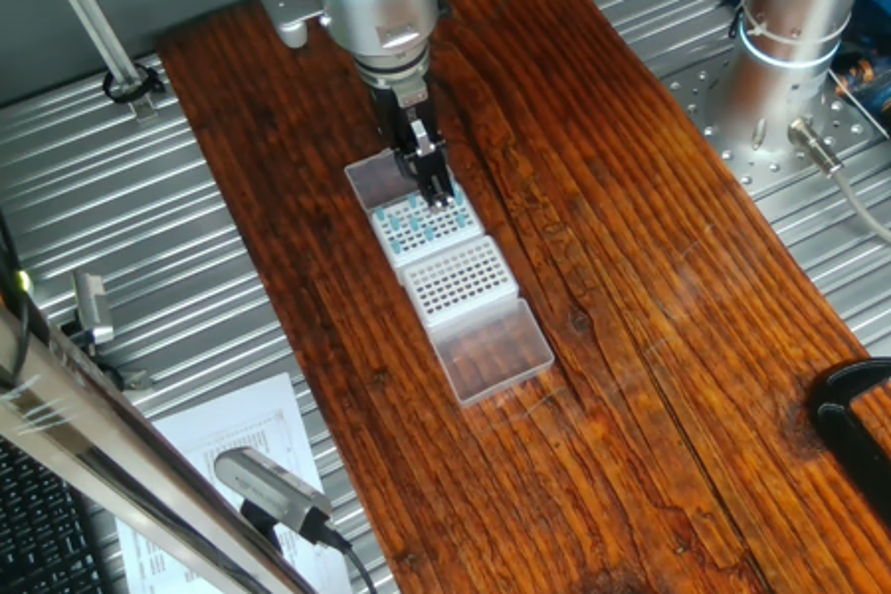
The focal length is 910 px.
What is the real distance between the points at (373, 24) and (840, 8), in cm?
56.5
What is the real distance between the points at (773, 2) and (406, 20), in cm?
48.0
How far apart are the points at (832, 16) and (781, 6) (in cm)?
6.1
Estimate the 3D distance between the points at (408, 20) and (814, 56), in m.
0.552
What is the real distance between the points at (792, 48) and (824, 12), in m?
0.061
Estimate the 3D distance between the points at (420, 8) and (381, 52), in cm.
5.0
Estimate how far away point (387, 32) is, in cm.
74.9
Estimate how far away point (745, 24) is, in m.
1.115
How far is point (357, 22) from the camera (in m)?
0.737
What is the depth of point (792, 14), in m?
1.041
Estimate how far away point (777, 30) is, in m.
1.069
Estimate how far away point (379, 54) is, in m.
0.769
